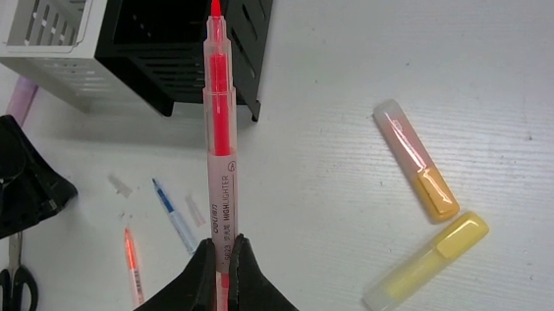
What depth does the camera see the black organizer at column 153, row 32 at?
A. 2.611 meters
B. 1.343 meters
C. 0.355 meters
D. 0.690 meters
C
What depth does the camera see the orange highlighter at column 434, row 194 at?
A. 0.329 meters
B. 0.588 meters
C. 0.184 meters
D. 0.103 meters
A
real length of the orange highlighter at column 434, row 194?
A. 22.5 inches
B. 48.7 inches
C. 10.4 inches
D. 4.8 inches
D
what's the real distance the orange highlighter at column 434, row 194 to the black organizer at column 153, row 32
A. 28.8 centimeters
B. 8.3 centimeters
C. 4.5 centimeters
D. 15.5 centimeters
A
